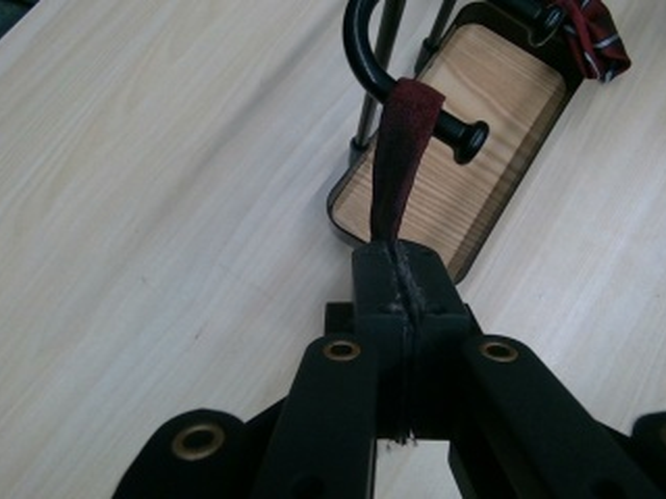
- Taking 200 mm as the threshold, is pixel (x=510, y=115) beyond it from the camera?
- Yes
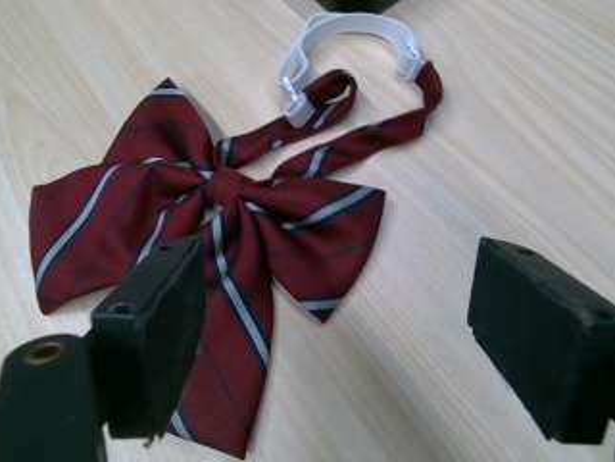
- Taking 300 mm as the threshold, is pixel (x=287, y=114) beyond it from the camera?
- No
